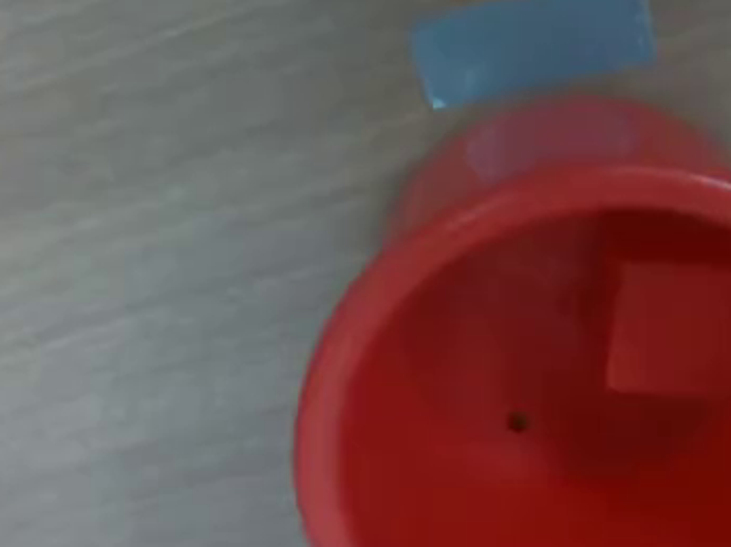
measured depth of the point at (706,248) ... 22.3 centimeters
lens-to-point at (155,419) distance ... 27.6 centimeters
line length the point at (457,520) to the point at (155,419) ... 7.2 centimeters
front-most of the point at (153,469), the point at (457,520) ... the point at (457,520)
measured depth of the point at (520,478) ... 26.2 centimeters
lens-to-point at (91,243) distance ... 26.2 centimeters
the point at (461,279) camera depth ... 25.3 centimeters
